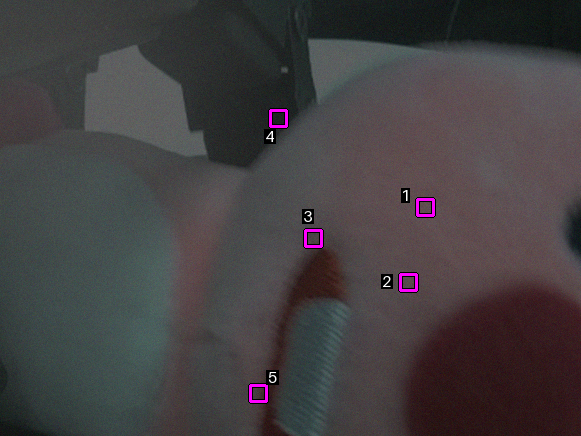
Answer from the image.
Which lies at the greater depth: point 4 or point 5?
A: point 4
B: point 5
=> A
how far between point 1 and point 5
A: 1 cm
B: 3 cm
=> B
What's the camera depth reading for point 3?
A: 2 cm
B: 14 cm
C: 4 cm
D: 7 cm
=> D
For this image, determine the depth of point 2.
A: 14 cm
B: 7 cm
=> B
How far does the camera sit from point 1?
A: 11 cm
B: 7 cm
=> B
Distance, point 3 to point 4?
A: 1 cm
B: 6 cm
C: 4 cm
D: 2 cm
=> B
